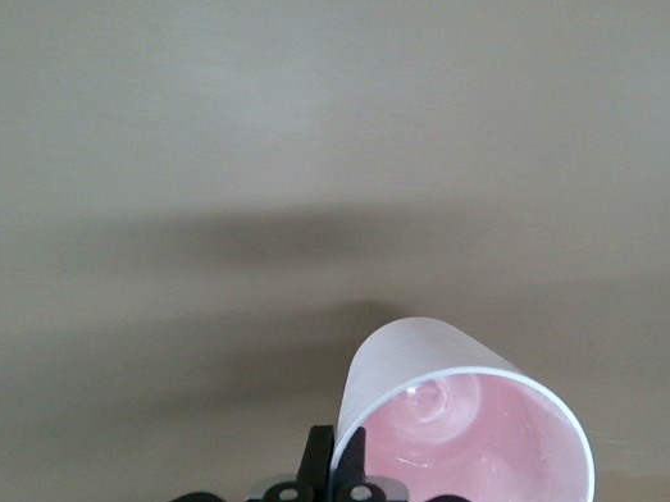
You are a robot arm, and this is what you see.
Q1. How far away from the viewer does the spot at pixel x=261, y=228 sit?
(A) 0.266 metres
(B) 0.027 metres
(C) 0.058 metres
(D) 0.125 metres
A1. A

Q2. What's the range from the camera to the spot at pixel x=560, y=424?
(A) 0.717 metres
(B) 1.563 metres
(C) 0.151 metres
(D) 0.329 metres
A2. C

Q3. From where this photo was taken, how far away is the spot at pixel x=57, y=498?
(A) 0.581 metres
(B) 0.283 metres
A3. B

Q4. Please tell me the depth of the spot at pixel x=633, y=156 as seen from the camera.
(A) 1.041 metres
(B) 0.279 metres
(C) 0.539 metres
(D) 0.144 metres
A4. B

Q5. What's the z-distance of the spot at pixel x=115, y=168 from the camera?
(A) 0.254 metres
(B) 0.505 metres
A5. A

